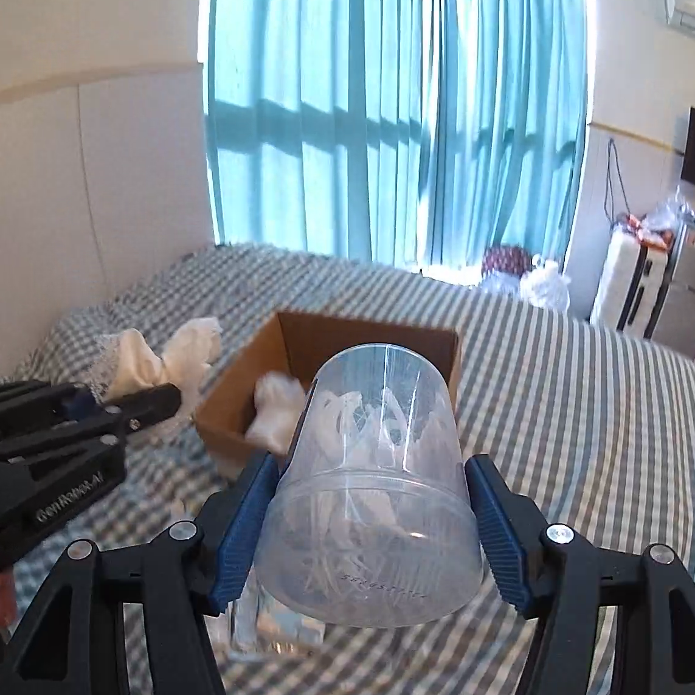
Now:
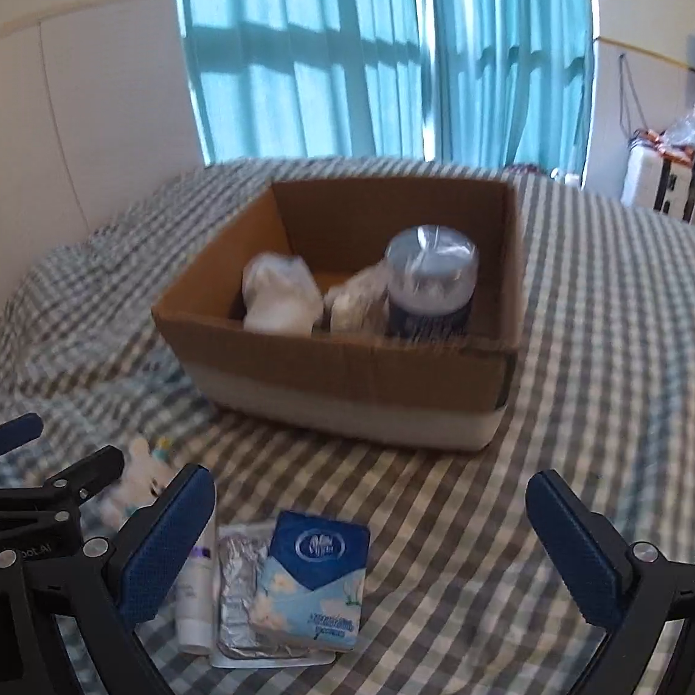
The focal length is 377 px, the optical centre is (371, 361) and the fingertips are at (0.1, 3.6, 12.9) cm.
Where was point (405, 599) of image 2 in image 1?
[355, 623]
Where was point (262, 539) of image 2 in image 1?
[264, 578]
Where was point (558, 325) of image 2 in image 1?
[488, 439]
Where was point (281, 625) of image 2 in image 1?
[275, 630]
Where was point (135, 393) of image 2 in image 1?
[167, 464]
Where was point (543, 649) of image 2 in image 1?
[442, 662]
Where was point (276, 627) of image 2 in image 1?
[273, 631]
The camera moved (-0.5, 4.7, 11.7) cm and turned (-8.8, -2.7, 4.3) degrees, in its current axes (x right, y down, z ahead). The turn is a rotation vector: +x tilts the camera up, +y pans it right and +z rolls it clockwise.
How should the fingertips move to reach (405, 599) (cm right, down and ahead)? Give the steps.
Same point in image 1: (355, 623)
Lens distortion: too large to triangulate
Estimated depth ≈ 17.9 cm
Right of the camera ≈ 1.9 cm
Down from the camera ≈ 13.3 cm
From the fingertips = (right, down, depth) − fingertips = (1.9, 13.3, 17.9) − (0.1, 3.6, 12.9) = (1.8, 9.7, 5.0) cm
Between the fingers? no
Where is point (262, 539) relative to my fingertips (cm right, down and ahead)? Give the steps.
Same point in image 1: (264, 578)
Lens distortion: too large to triangulate
Estimated depth ≈ 20.4 cm
Right of the camera ≈ -6.7 cm
Down from the camera ≈ 10.9 cm
From the fingertips = (right, down, depth) − fingertips = (-6.7, 10.9, 20.4) − (0.1, 3.6, 12.9) = (-6.8, 7.3, 7.5) cm
Between the fingers? no
